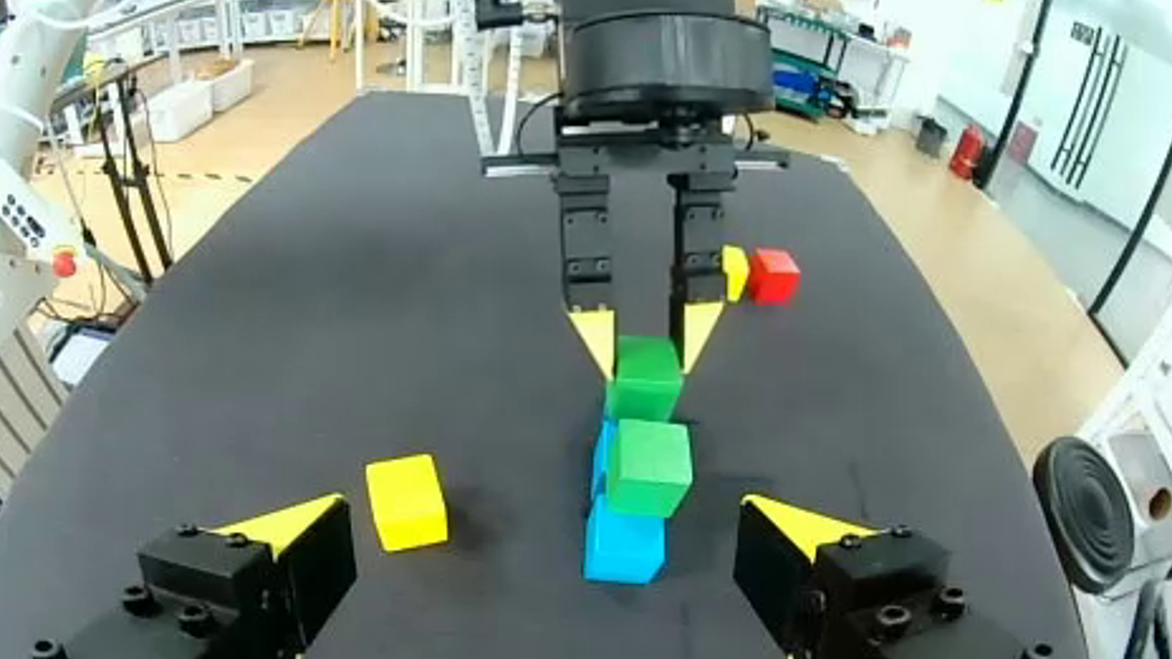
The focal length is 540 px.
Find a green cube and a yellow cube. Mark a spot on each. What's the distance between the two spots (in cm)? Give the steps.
Green cube: at (652, 468), depth ≈ 20.2 cm
Yellow cube: at (405, 486), depth ≈ 21.0 cm
Offset across the image ≈ 10.2 cm
Depth offset = 21.0 − 20.2 = 0.8 cm
Total distance = √(offset across the image² + depth offset²) = √(10.2² + 0.8²) = 10.2 cm
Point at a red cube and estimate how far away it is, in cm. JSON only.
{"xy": [776, 273], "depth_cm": 38.0}
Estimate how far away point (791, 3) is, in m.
3.54
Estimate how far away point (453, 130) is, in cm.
56.9
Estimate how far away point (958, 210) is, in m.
2.79
